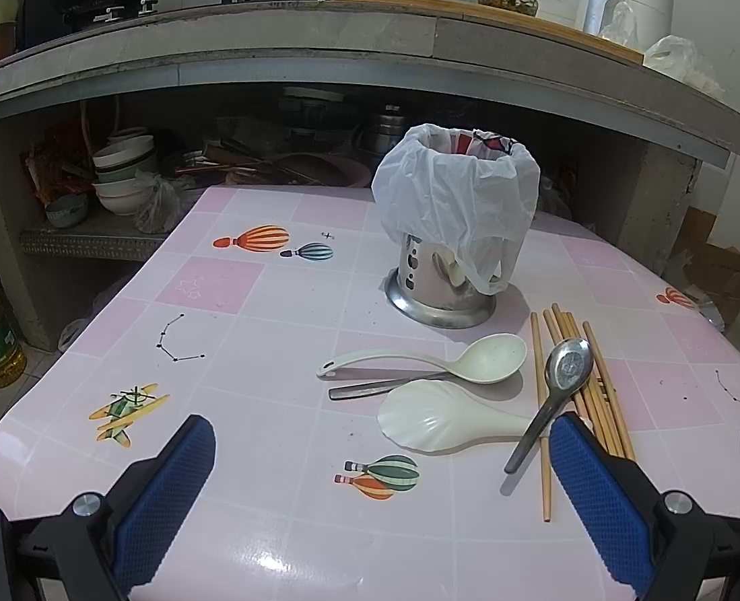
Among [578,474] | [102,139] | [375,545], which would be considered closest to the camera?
[578,474]

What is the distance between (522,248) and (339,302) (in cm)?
29.0

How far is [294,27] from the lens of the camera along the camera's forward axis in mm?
441

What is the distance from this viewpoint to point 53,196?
78.2 centimetres

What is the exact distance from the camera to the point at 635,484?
0.070 meters

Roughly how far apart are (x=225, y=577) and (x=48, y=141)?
3.664 feet

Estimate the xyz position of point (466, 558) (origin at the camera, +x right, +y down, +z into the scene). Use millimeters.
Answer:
(58, 158, 212)

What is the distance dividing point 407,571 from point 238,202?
1.699 feet

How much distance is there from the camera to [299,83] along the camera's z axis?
87.2 cm

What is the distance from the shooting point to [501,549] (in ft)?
0.711

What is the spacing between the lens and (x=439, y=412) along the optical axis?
29.8cm

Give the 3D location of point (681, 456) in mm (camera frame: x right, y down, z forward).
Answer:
(273, 137, 269)

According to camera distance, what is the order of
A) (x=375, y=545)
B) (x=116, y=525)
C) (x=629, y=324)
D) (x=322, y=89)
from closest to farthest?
(x=116, y=525) → (x=375, y=545) → (x=629, y=324) → (x=322, y=89)

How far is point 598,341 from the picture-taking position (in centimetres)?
39.5

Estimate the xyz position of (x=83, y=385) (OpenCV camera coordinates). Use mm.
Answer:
(-248, 73, 289)

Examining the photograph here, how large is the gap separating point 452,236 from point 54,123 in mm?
1090

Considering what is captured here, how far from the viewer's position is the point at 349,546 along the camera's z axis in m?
0.216

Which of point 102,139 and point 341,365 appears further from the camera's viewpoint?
point 102,139

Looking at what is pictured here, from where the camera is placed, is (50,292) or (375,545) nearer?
(375,545)

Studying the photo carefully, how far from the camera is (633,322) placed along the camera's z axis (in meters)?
0.429

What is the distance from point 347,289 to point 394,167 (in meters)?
0.146

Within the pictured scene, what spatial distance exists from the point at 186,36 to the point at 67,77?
0.242 metres

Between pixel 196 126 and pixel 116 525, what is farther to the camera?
pixel 196 126
